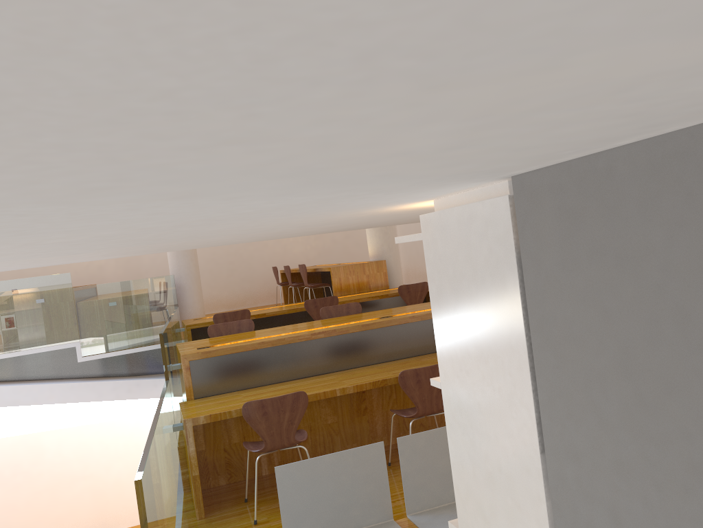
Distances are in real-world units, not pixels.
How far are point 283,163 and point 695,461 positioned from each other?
22.9 inches

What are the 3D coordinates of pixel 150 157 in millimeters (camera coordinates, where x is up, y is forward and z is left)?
(78, 443, 147)

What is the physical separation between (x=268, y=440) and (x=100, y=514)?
828 cm

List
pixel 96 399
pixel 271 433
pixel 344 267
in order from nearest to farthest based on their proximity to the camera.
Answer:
pixel 271 433
pixel 96 399
pixel 344 267

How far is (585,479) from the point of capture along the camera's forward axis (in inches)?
35.4

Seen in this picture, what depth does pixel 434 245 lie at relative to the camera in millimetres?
1276

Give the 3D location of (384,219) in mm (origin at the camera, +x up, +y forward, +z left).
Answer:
(140, 1929, -103)

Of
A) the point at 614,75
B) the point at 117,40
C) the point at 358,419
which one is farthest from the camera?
the point at 358,419

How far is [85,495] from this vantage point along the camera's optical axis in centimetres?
1013

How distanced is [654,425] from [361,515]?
1930 millimetres

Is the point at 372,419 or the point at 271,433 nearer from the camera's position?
the point at 271,433

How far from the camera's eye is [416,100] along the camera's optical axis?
373mm

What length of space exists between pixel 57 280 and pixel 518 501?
6.58 metres

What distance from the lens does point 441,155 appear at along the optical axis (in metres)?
0.63

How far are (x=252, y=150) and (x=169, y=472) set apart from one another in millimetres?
3149

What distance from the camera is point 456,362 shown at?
4.10 ft

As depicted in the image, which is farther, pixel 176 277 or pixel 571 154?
pixel 176 277

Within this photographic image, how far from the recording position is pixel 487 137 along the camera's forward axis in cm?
55

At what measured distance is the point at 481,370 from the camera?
115cm

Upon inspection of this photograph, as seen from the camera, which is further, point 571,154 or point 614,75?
point 571,154

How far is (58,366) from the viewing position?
6.84 metres

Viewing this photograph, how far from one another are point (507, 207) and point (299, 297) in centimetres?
992

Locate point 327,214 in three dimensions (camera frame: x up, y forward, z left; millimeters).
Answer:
(108, 1320, 51)
